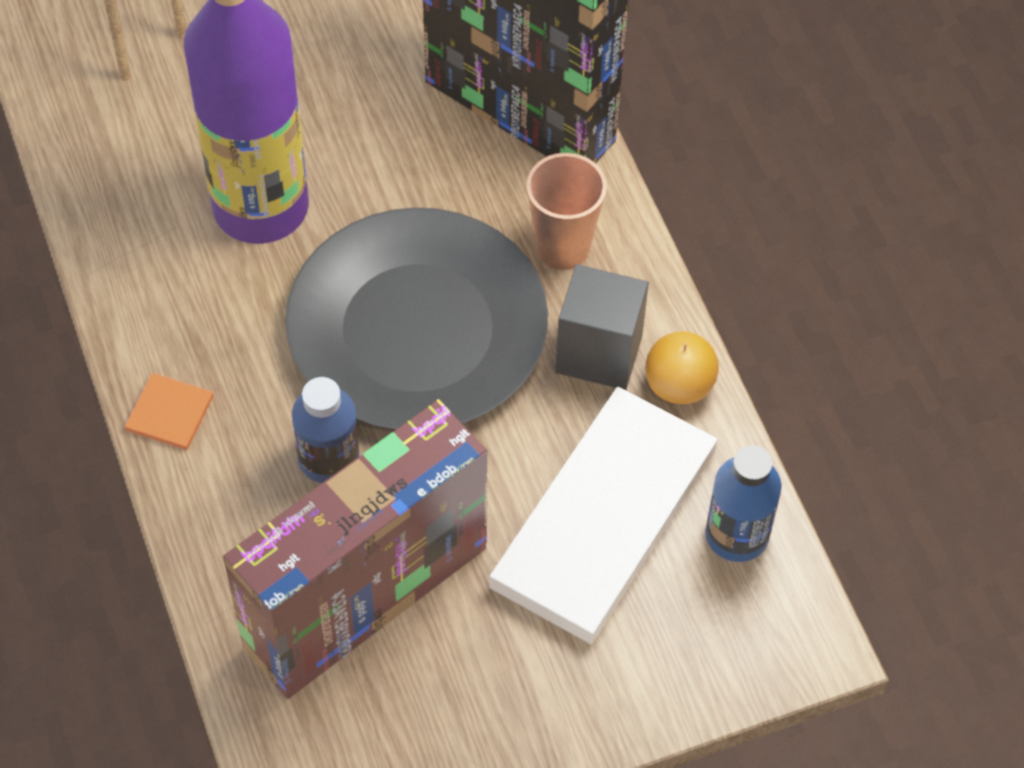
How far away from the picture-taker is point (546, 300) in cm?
200.2

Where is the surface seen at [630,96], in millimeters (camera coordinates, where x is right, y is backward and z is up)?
(162, -3136, 394)

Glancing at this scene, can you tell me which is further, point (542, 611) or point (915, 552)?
point (915, 552)

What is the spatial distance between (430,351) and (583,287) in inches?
6.16

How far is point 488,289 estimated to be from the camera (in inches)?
79.76

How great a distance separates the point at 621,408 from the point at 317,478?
10.40 inches

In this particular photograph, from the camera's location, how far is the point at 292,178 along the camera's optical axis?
199.9 centimetres

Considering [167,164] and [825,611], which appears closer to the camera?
[825,611]

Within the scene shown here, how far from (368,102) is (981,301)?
1132 millimetres

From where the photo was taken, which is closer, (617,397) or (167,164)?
(617,397)

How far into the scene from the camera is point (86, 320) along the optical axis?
2.01 metres

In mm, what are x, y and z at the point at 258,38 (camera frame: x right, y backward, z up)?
(-204, -1842, 278)

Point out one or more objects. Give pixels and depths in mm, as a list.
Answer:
- tile (169, 411): 1959 mm
- box (601, 326): 1909 mm

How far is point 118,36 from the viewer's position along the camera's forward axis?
2.09 m

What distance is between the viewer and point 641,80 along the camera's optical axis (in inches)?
124.02

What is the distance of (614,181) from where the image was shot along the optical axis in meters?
2.10

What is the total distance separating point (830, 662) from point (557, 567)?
0.23m

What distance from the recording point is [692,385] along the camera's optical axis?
1.94m
